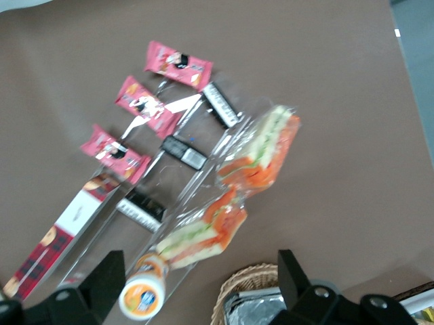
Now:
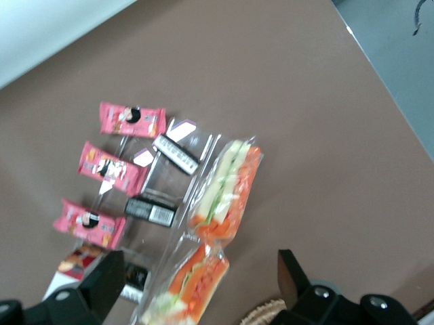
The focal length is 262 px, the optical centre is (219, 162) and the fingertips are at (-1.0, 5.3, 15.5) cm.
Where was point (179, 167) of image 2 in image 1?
[219, 118]
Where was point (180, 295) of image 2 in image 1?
[212, 225]
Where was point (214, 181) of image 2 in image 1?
[260, 134]
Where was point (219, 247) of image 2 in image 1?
[243, 197]
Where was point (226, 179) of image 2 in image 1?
[271, 135]
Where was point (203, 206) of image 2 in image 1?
[250, 151]
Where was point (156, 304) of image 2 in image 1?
[181, 230]
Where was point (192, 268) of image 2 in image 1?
[220, 207]
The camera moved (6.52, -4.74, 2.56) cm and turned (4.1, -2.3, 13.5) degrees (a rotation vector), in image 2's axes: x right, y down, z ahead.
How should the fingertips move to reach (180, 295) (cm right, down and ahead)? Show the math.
Match in image 1: (212, 225)
Lens distortion: small
Corrected for the turn = (212, 225) rotated by (-4.1, 2.3, -13.5) degrees = (240, 244)
Shift in x = 240 - 180 = 60 px
Pixels from centre = 240 - 219 = 21 px
Depth = (focal length × move right - pixels from centre × move ahead) / shift = (262 × 6.52 - 21 × 2.56) / 60 = (1708.24 - 53.76) / 60 = 1654.48 / 60 = 27.6 cm
Right of the camera ≈ -4.2 cm
Down from the camera ≈ 14.1 cm
Offset = (right, down, depth) - fingertips = (-4.2, 14.1, 27.6) - (-1.0, 5.3, 15.5) = (-3.2, 8.8, 12.1) cm
Is that point where the fingertips would close? no
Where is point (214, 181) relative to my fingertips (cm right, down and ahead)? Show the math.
Match in image 1: (260, 134)
Lens distortion: small
Corrected for the turn = (260, 134) rotated by (-4.1, 2.3, -13.5) degrees = (265, 143)
Shift in x = 265 - 214 = 51 px
Pixels from centre = 265 - 219 = 46 px
Depth = (focal length × move right - pixels from centre × move ahead) / shift = (262 × 6.52 - 46 × 2.56) / 51 = (1708.24 - 117.76) / 51 = 1590.48 / 51 = 31.2 cm
Right of the camera = (x - centre x) × depth / focal length = (214 - 219) × 31.2 / 262 = -0.6 cm
Down from the camera = (y - centre y) × depth / focal length = (181 - 162) × 31.2 / 262 = 2.3 cm
Offset = (right, down, depth) - fingertips = (-0.6, 2.3, 31.2) - (-1.0, 5.3, 15.5) = (0.4, -3.0, 15.7) cm
Is that point where the fingertips would close? no
